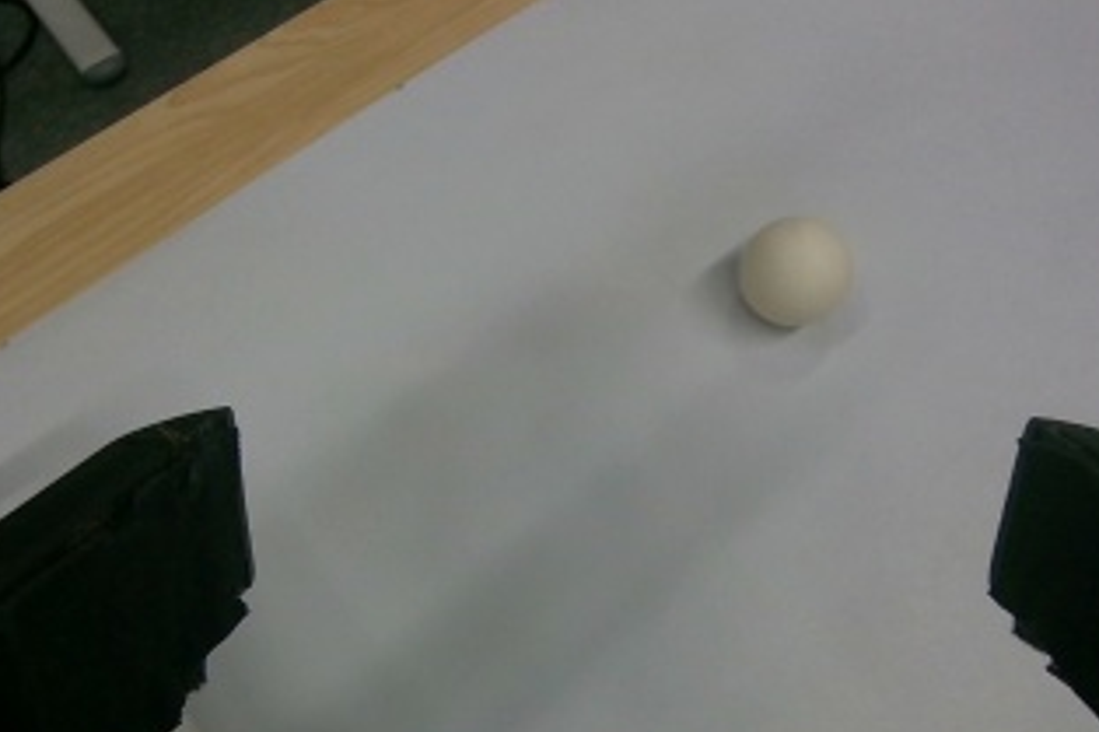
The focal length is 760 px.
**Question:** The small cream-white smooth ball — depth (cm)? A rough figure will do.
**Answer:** 27 centimeters.

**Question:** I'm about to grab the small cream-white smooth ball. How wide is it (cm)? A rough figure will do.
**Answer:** 4 centimeters.

